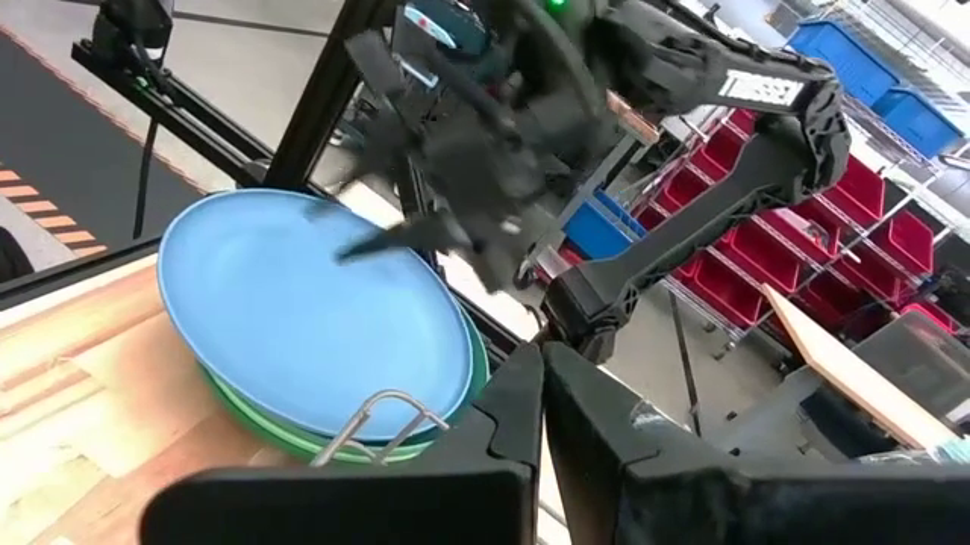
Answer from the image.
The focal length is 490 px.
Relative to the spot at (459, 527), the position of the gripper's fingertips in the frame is higher.
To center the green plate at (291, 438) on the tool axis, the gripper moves 14 cm to the left and 16 cm down.
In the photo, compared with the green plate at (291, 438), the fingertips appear higher.
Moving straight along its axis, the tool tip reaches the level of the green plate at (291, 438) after 17 cm.
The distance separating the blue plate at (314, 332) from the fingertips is 34 cm.
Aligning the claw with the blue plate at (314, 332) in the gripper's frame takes 16 cm to the left and 13 cm down.
